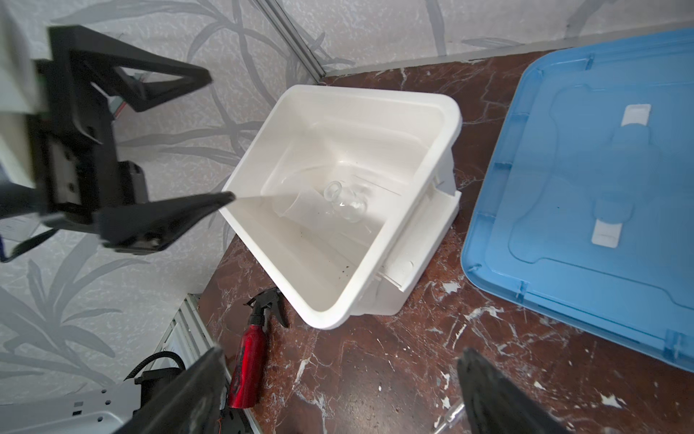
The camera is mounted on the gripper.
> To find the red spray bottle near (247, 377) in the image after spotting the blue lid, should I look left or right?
Left
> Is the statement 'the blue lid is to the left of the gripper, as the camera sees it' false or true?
False
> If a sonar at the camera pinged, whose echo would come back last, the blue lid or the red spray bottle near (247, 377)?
The red spray bottle
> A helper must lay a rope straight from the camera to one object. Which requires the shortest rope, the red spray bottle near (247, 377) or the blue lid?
The blue lid
